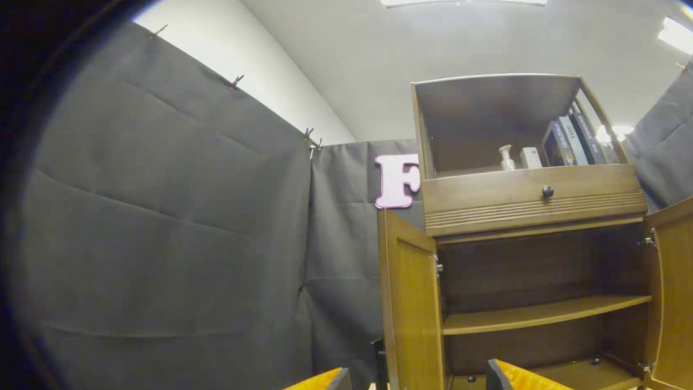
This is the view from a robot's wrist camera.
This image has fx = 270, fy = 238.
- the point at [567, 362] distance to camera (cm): 52.9
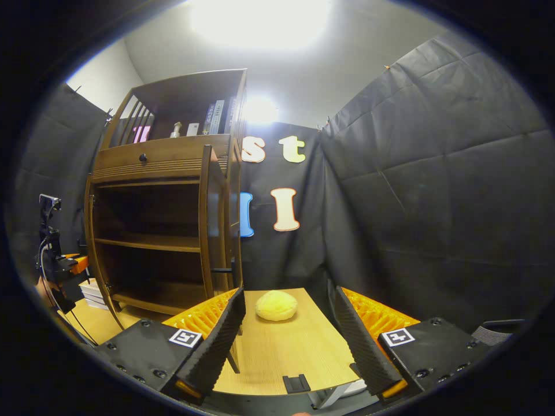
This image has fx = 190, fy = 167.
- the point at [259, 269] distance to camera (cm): 120.3
